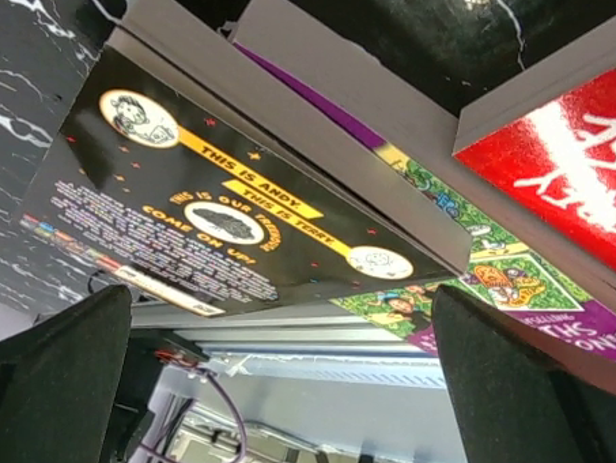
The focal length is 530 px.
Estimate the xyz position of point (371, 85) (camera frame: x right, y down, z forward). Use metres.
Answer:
(0.019, -0.044, 0.162)

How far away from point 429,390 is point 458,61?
1.156ft

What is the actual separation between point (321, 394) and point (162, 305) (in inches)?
8.45

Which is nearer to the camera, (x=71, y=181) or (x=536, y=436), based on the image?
(x=536, y=436)

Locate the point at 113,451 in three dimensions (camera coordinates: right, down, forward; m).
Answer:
(-0.203, 0.229, 0.545)

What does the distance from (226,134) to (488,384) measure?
0.289ft

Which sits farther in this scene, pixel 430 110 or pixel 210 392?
pixel 210 392

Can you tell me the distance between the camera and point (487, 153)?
0.159 meters

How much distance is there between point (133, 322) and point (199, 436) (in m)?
1.001

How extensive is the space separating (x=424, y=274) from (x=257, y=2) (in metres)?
0.102

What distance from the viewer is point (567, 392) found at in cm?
8.1

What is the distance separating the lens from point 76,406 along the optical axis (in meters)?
0.112

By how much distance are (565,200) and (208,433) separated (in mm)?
1460

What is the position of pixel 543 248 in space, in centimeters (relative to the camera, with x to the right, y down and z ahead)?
(7.9, 0.6, 18.1)

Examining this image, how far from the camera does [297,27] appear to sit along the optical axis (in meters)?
0.155

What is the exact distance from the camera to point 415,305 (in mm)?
256

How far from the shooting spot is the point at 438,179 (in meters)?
0.165

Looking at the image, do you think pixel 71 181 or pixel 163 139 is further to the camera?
pixel 71 181

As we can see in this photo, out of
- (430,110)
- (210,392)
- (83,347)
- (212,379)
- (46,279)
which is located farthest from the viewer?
(210,392)

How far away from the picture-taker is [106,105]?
14.4 cm

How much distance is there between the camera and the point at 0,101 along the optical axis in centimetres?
25.2

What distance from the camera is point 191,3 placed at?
0.167 meters

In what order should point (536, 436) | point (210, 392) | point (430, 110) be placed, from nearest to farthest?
point (536, 436)
point (430, 110)
point (210, 392)
